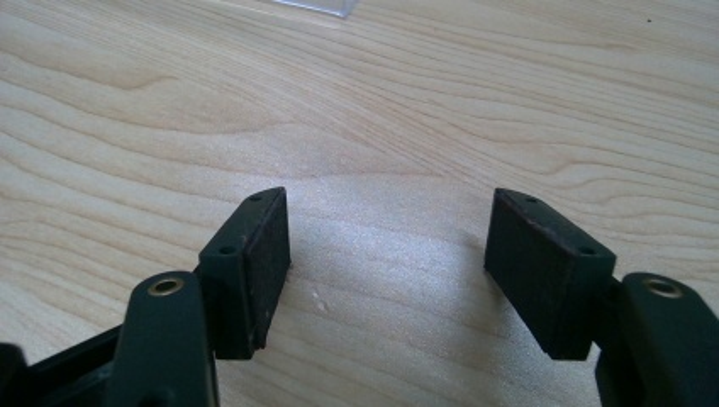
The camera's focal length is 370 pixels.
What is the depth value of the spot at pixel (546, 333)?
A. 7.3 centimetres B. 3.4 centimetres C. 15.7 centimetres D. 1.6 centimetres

A

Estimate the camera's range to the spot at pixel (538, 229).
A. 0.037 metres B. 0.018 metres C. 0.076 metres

C

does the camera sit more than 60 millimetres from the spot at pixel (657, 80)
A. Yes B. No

A

